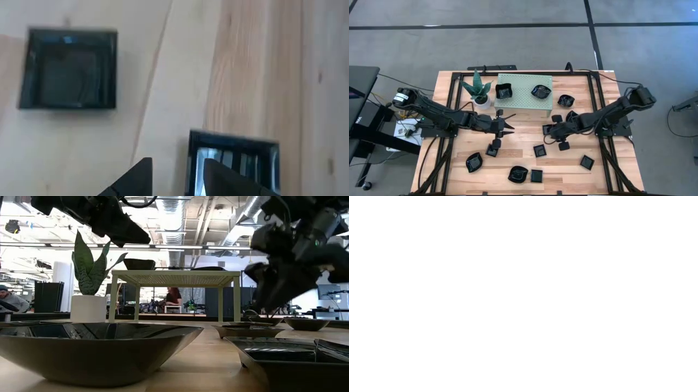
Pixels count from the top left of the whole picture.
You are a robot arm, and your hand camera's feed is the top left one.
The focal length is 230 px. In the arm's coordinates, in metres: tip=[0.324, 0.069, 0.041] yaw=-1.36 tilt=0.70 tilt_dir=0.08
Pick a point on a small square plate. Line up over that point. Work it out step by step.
Small square plate: pixel (249, 167)
Going straight down, the gripper lands at: (164, 179)
Gap right in the picture ~ 0.058 m
Gap up in the picture ~ 0.008 m
Picture right, in the arm's axes = (cos(yaw), sin(yaw)) = (cos(-1.36), sin(-1.36)) = (0.209, -0.978)
Picture up, in the arm's axes = (-sin(yaw), cos(yaw)) = (0.978, 0.209)
Move = gap right * picture right + gap up * picture up = 0.058 * (0.209, -0.978) + 0.008 * (0.978, 0.209) = (0.020, -0.055) m
New position = tip + move = (0.324, 0.069) + (0.020, -0.055) = (0.344, 0.014) m
Distance to move = sqrt(0.020**2 + (-0.055)**2) = 0.059 m
Already lined up (within 0.02 m)? 0.059 >= 0.02, so no
